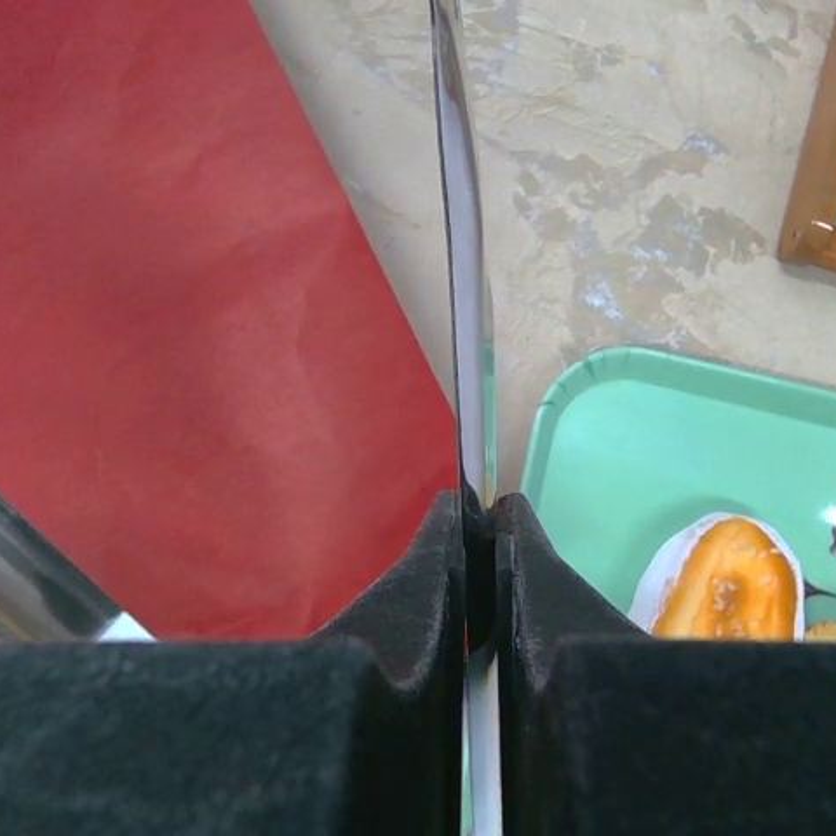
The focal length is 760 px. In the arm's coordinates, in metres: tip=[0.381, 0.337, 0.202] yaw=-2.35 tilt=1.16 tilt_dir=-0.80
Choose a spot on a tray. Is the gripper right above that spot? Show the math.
Tray: at (674, 436)
Going straight down, the gripper lands at: (469, 574)
Offset right in the picture ≈ 0.093 m
Offset up in the picture ≈ 0.062 m
Picture right, in the arm's axes = (cos(yaw), sin(yaw)) = (cos(-2.35), sin(-2.35)) = (-0.703, -0.711)
Picture up, in the arm's axes = (-sin(yaw), cos(yaw)) = (0.711, -0.703)
Move = offset right · picture right + offset up · picture up = 0.093 · (-0.703, -0.711) + 0.062 · (0.711, -0.703) = (-0.021, -0.110) m
New position = tip + move = (0.381, 0.337) + (-0.021, -0.110) = (0.360, 0.227) m
Length of the move = √((-0.021)² + (-0.110)²) = 0.112 m
Lined up (within 0.02 m)? 0.112 ≥ 0.02, so no
